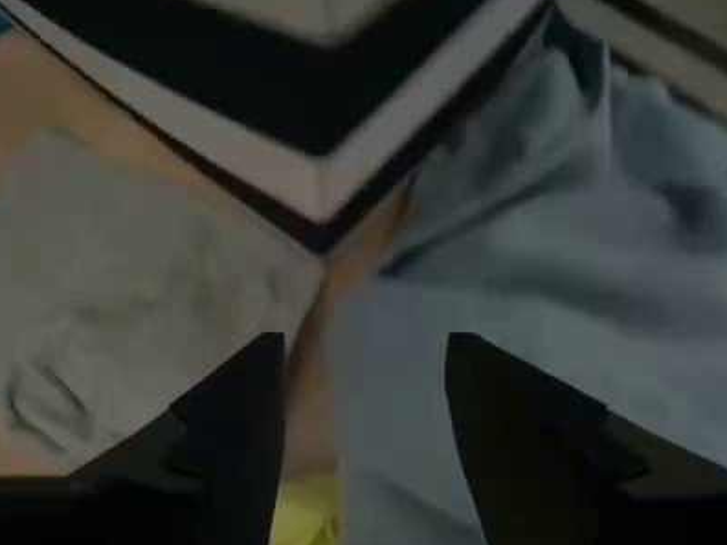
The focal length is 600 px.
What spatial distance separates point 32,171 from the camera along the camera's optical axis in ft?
1.164

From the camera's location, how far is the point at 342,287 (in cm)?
34.1

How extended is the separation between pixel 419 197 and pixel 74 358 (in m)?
0.214

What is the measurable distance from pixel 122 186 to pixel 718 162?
335mm

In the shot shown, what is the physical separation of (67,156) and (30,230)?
0.054m

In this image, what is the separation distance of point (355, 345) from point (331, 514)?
0.071 meters

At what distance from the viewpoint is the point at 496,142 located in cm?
34.5

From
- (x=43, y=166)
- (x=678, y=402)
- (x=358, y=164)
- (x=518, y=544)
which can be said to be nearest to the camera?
(x=518, y=544)

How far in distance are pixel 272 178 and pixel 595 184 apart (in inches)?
6.00

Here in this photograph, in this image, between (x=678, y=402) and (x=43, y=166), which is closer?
(x=678, y=402)

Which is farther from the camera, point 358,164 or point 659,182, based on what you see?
point 659,182

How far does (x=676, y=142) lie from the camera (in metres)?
0.330

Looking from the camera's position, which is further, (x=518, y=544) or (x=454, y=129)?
(x=454, y=129)

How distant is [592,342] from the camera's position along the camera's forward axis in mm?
203

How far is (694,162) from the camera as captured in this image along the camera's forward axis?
319mm

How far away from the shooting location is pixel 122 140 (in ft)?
1.206

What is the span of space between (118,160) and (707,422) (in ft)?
1.089

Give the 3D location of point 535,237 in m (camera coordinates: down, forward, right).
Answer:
(-0.015, 0.255, 0.071)

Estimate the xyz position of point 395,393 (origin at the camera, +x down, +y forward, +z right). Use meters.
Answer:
(0.042, 0.212, 0.011)

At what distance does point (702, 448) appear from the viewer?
0.648 feet

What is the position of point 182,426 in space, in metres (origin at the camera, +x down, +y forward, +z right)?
(0.018, 0.067, -0.021)

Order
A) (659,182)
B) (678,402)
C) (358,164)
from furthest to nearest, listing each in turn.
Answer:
(659,182) → (358,164) → (678,402)

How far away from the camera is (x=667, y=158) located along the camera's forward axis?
322 mm
